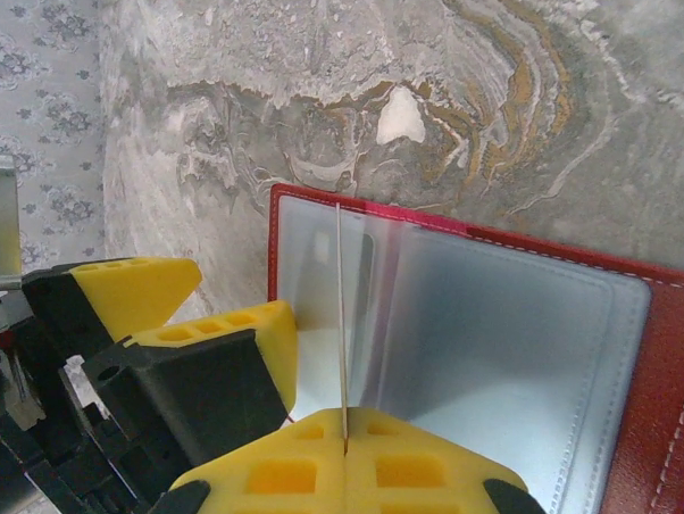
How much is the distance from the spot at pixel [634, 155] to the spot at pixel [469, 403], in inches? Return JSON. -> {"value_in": 2.8}
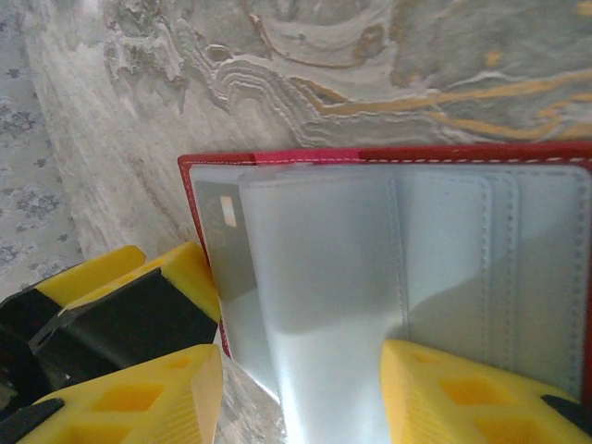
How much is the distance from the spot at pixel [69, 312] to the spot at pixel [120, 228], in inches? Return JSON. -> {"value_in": 7.5}
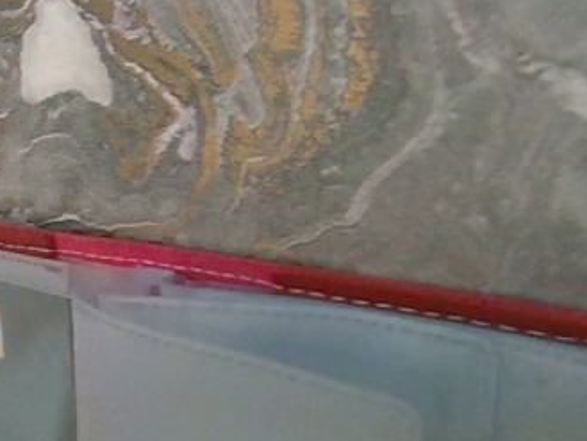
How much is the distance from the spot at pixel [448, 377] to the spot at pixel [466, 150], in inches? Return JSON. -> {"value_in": 1.1}
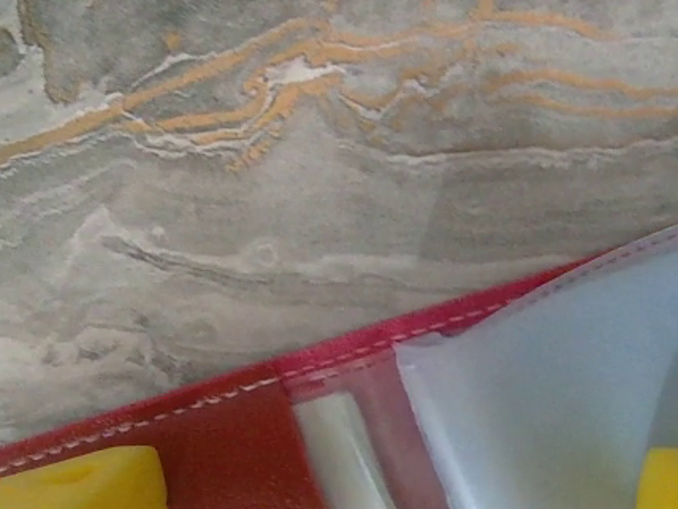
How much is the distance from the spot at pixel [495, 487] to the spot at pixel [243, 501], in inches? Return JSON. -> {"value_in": 1.6}
